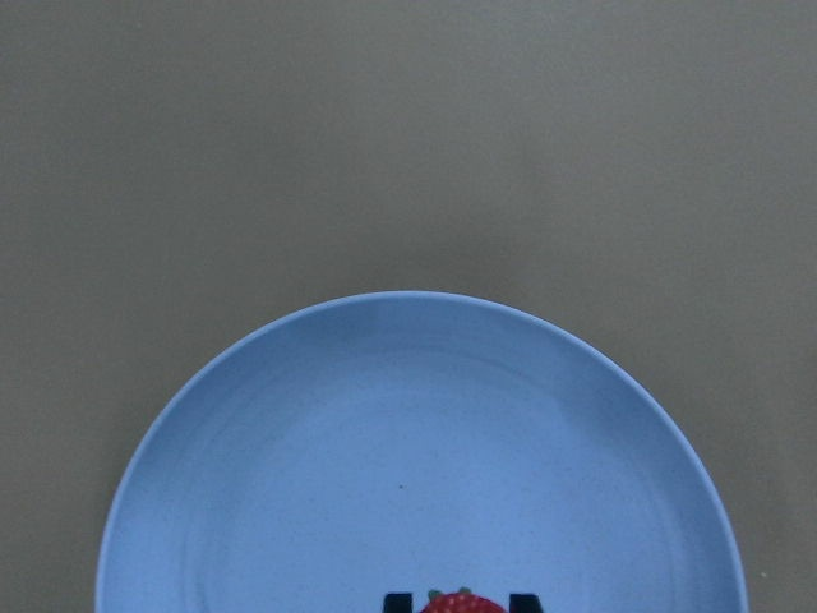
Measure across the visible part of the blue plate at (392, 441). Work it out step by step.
Real size ≈ 19.5 cm
Edges: (137, 452), (693, 452)
Size in the image = 693 − 137 = 556 px
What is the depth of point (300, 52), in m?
0.24
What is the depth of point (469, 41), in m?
0.24
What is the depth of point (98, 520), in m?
0.24
